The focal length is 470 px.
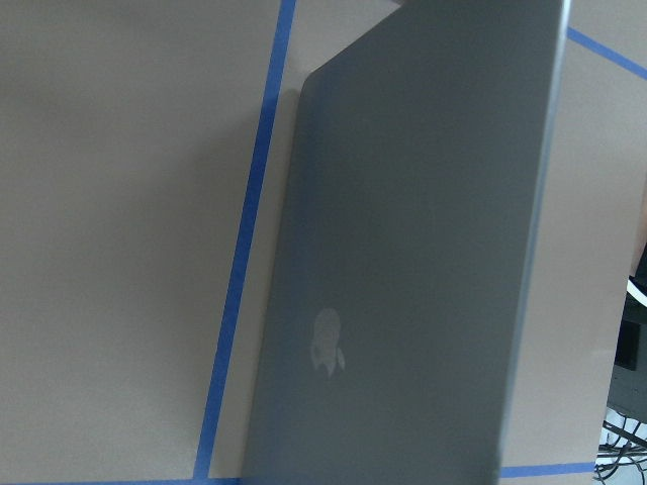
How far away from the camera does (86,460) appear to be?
0.903ft

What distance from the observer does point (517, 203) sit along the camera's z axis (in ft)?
0.45

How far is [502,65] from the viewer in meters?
0.15

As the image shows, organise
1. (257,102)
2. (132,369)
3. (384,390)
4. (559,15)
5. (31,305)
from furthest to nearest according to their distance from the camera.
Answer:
(257,102) → (132,369) → (31,305) → (384,390) → (559,15)

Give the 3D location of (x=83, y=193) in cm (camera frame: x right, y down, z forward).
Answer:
(-13.7, -2.9, 26.8)

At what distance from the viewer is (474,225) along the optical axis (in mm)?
151

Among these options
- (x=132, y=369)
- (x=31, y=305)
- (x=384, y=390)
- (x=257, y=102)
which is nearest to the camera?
(x=384, y=390)

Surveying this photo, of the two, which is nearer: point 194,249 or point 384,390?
point 384,390

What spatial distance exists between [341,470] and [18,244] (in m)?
0.21

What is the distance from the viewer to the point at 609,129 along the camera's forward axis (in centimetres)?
44.7

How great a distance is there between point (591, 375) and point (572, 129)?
0.24 metres

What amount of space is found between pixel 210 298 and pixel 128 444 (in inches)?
3.92

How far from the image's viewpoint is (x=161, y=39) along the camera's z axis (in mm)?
281

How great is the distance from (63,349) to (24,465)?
0.07m

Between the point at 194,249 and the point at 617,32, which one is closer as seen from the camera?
the point at 194,249

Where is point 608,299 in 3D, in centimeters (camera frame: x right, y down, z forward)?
(27.9, 5.4, 45.9)

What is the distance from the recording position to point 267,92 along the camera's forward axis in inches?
12.20

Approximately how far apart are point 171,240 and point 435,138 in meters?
0.18

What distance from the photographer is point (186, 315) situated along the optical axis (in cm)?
29.5

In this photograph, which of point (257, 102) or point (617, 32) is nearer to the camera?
point (257, 102)

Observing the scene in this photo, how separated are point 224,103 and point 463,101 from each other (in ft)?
0.59

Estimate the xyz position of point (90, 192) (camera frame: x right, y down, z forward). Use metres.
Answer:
(-0.134, -0.030, 0.270)

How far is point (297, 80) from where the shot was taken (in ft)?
1.04
